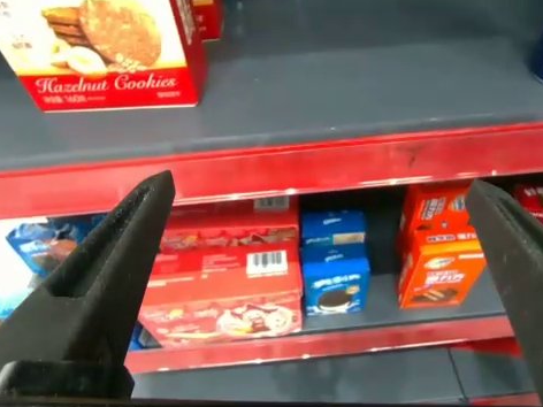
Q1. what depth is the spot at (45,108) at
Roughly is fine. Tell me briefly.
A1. The camera sees the spot at (45,108) at a depth of 0.35 m.

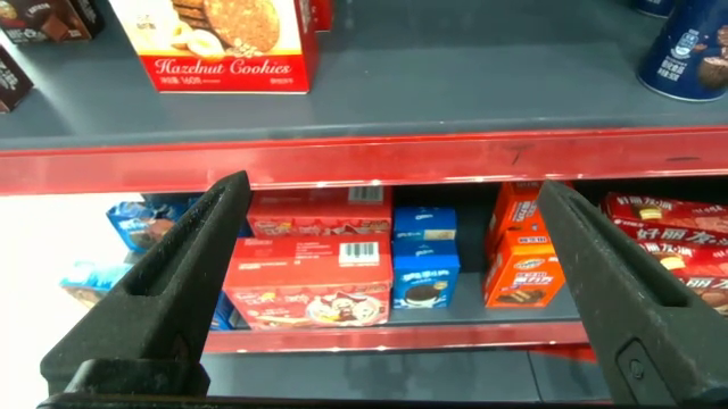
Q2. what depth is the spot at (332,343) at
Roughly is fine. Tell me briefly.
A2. The camera sees the spot at (332,343) at a depth of 0.63 m.

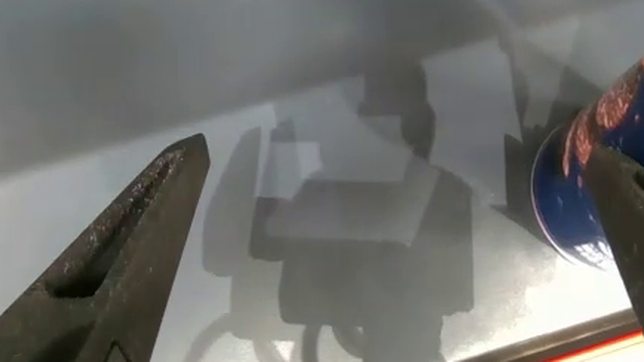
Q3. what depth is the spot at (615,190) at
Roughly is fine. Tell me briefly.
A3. The camera sees the spot at (615,190) at a depth of 0.11 m.

